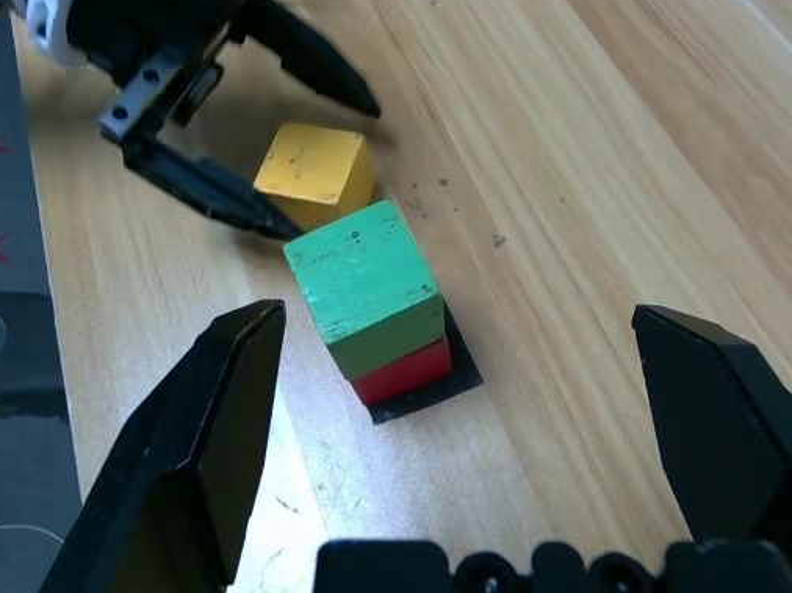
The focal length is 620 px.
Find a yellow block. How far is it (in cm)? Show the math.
Pixel: (316, 176)
Edges: (297, 222), (340, 130)
Span in pixels = sqrt((340 - 297)^2 + (222 - 130)^2) = 102 px
Actual span ≈ 4.6 cm
Depth = focal length * actual span / span in pixels = 620 * 4.6 / 102 = 28.0 cm
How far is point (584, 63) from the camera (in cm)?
34.1
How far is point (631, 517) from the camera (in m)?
0.23
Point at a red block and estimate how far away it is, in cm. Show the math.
Pixel: (428, 363)
Edges: (360, 397), (450, 353)
Span in pixels = sqrt((450 - 360)^2 + (397 - 353)^2) = 100 px
Actual span ≈ 4.0 cm
Depth = focal length * actual span / span in pixels = 620 * 4.0 / 100 = 24.8 cm
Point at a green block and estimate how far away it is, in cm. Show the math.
Pixel: (362, 271)
Edges: (335, 220), (403, 356)
Span in pixels = sqrt((403 - 335)^2 + (356 - 220)^2) = 152 px
Actual span ≈ 5.4 cm
Depth = focal length * actual span / span in pixels = 620 * 5.4 / 152 = 22.0 cm
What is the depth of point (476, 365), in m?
0.27
